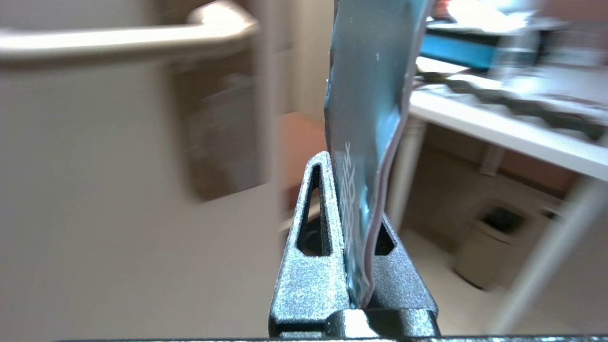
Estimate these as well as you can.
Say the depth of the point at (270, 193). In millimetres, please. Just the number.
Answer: 351
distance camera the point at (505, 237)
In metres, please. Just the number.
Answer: 1.074
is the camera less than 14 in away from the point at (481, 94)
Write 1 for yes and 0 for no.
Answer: 0
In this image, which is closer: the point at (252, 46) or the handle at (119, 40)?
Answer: handle at (119, 40)
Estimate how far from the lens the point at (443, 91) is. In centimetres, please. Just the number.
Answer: 97.8
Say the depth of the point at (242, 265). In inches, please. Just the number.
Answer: 14.8
